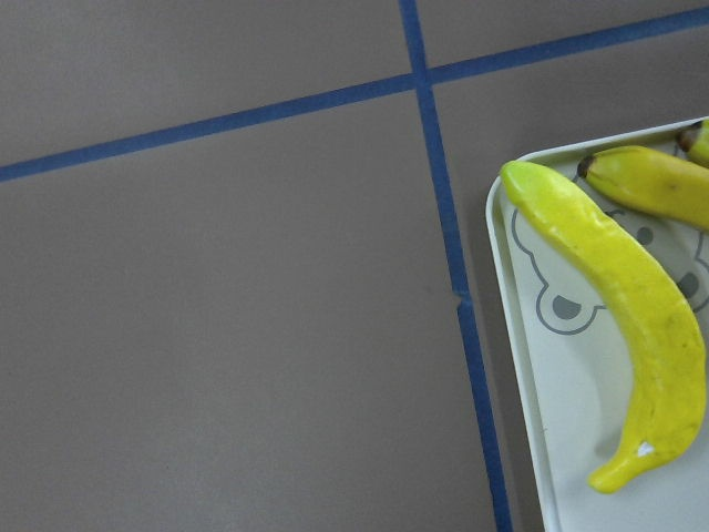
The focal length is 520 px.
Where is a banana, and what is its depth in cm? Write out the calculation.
Position in the image: (650, 182)
Edges: (639, 209), (657, 151)
Size in the image = sqrt((657 - 639)**2 + (209 - 151)**2) = 61 px
Physical size ~ 3.1 cm
Depth = focal length * physical size / size in the image = 520 * 3.1 / 61 = 26.4 cm
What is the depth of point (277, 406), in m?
0.336
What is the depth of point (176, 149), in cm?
33.1
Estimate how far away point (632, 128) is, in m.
0.300
